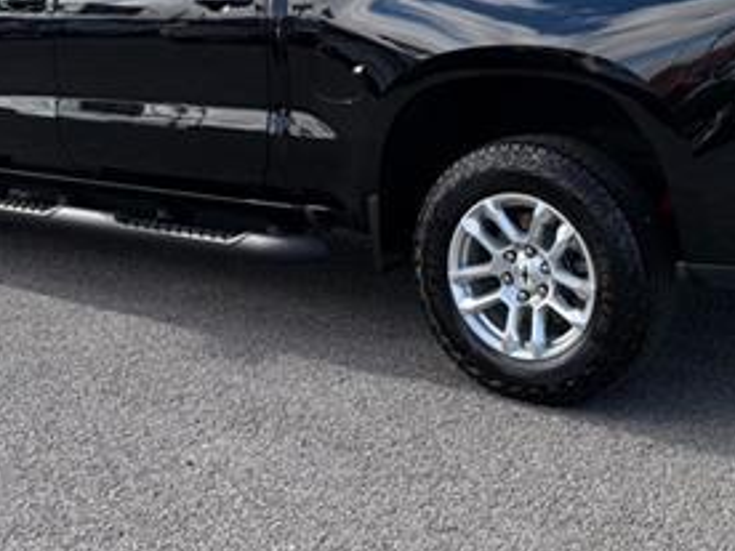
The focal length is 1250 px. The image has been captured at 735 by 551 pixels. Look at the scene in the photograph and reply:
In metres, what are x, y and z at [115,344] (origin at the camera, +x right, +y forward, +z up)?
(-0.91, 4.61, -0.24)

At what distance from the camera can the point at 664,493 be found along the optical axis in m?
3.33

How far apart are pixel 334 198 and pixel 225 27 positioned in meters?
0.70

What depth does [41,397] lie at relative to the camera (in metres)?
4.11

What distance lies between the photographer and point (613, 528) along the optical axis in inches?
124

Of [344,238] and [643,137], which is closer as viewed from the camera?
[643,137]

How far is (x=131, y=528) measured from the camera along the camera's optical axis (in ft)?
10.6

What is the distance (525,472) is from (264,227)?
1424mm

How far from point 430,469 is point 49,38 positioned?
240cm

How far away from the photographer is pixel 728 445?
11.9 feet

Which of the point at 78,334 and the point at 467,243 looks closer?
the point at 467,243

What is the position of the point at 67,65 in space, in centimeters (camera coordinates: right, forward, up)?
(-116, 481, 81)

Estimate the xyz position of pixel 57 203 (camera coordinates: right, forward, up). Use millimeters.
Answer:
(-1251, 5084, 295)

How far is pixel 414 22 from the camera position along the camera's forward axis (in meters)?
3.81

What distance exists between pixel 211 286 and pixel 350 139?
144 centimetres

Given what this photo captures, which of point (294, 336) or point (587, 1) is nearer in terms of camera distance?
point (587, 1)

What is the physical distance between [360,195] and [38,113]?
1574mm

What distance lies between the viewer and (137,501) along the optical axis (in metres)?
3.38

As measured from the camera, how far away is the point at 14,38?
16.2ft

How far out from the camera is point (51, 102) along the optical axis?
4.91m

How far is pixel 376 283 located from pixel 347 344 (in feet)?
2.60
